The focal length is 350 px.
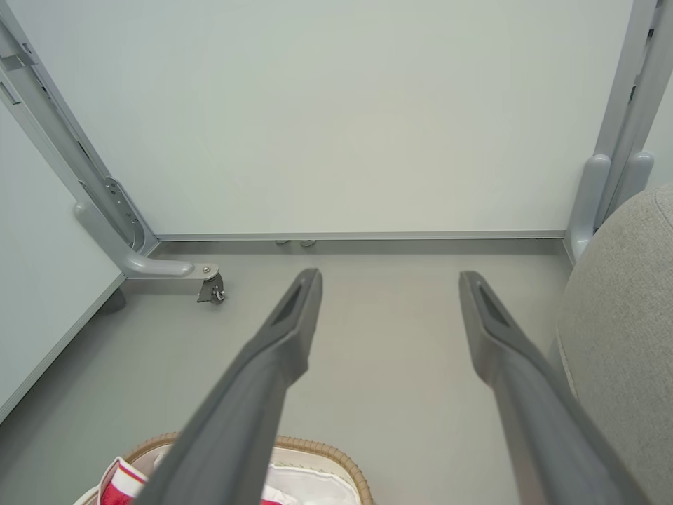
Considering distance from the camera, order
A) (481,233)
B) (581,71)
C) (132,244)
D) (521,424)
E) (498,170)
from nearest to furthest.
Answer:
1. (521,424)
2. (581,71)
3. (498,170)
4. (481,233)
5. (132,244)

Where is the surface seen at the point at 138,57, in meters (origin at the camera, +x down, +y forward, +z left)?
(-0.327, 0.604, 0.330)

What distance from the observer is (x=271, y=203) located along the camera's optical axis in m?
0.75

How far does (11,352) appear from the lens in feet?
1.95

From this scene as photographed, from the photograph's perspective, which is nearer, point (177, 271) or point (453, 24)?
point (453, 24)

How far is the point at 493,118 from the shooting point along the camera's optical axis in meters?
0.53

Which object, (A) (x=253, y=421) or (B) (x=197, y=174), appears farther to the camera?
(B) (x=197, y=174)

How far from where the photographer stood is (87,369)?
0.72m

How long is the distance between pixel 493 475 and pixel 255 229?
2.103ft

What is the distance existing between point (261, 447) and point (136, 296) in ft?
3.00

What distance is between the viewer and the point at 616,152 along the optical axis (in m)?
0.51

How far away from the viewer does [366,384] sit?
0.56 metres

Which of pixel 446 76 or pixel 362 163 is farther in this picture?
pixel 362 163

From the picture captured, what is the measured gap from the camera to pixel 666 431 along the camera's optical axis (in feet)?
0.68

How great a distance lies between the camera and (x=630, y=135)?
0.49 meters

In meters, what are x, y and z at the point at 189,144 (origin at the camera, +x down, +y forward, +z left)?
(-0.208, 0.696, 0.280)

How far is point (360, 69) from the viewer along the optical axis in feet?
1.74

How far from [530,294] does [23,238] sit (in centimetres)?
88.9

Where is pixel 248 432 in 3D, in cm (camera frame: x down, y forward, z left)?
(3.3, 6.5, 1.6)

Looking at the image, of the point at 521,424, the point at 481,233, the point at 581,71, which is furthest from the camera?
the point at 481,233

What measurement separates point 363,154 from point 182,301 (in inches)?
20.57

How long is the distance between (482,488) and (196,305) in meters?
0.64

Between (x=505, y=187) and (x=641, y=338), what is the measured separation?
40.2cm
